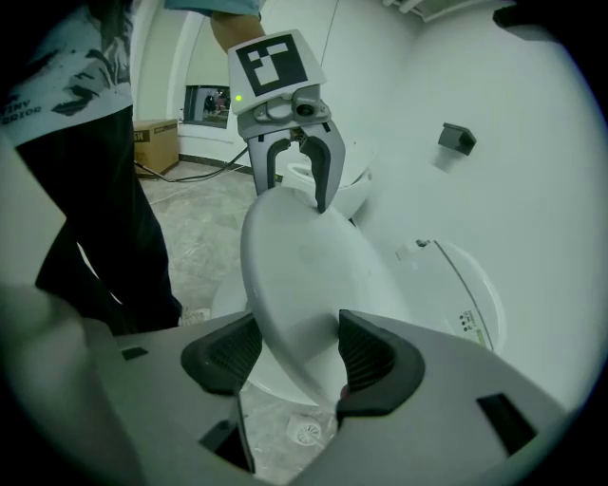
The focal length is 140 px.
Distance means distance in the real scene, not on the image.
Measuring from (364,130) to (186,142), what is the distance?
1.950m

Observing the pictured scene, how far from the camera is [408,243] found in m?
0.740

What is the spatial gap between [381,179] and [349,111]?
0.793 m

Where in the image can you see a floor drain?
(306,431)

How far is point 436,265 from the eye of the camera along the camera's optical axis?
1.065ft

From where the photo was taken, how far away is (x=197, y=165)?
4.308 feet

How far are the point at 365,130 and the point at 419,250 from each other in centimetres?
145.1

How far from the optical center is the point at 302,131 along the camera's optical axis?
14.1 centimetres

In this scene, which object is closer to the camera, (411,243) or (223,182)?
(411,243)

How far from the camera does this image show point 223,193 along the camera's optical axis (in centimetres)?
113.3

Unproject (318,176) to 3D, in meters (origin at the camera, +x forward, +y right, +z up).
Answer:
(0.180, 0.020, 0.088)

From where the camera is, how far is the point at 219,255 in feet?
2.453

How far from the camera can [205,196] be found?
1.023 meters

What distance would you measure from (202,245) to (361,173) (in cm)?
108.9

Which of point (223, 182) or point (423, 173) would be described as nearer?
point (423, 173)

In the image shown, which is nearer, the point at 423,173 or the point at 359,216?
the point at 423,173

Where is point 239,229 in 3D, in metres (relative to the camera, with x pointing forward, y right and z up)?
(0.928, -0.429, 0.092)

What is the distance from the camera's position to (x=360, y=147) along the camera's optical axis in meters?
0.897
